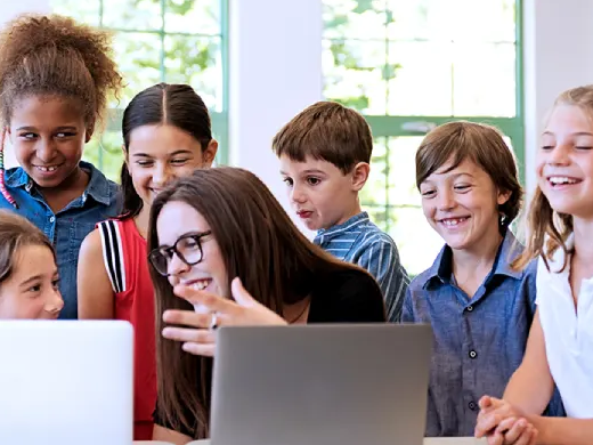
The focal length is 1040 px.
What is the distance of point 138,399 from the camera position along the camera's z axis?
85.9 inches

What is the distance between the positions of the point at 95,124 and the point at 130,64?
11.3 ft

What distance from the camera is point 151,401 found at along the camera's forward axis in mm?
2209

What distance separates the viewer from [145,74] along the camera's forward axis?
5.98 meters

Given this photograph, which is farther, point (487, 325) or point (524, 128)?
point (524, 128)

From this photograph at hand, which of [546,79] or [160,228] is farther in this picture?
[546,79]

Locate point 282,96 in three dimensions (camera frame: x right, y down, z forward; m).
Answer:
(-0.08, -0.73, 5.97)

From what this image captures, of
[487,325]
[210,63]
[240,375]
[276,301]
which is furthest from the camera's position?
[210,63]

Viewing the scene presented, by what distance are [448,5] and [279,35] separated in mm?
1160

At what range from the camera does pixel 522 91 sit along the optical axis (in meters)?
6.46

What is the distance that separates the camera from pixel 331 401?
56.0 inches

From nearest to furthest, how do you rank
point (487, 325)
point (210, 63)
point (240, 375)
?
point (240, 375), point (487, 325), point (210, 63)

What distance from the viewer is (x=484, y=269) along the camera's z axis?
235 centimetres

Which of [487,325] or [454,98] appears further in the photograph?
[454,98]

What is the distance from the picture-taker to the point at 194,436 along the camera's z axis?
74.8 inches

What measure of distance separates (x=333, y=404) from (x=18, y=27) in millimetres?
1623

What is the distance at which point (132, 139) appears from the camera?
2384 millimetres

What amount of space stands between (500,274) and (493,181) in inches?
9.6

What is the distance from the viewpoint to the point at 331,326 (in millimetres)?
1385

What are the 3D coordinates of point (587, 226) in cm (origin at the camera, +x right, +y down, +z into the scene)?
(55, 1, 199)

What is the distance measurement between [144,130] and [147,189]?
0.46 feet

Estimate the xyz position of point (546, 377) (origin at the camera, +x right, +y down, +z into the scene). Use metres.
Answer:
(0.48, 0.30, 2.01)

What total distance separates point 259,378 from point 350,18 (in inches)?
202
